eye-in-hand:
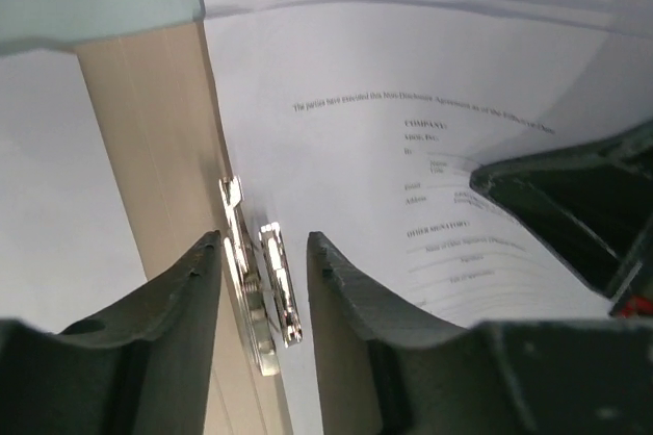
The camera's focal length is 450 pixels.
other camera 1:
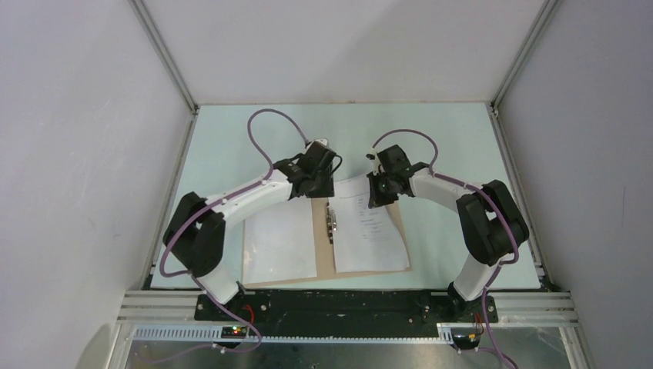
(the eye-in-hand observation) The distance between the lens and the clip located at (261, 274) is 25cm.
